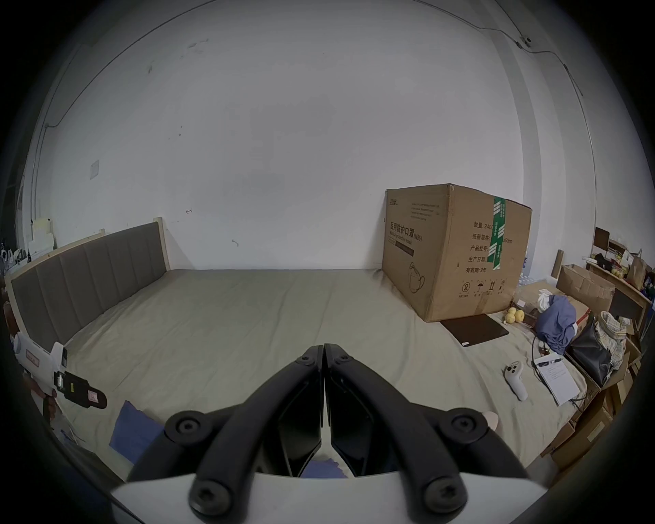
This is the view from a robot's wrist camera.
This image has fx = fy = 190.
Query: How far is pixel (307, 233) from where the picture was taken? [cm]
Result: approximately 113 centimeters
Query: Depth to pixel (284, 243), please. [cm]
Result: approximately 114 centimeters
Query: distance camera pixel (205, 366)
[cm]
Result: approximately 41 centimeters
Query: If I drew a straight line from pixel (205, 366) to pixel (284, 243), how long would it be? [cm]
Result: approximately 84 centimeters
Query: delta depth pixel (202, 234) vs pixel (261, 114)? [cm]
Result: approximately 20 centimeters
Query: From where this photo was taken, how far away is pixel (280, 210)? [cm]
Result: approximately 108 centimeters
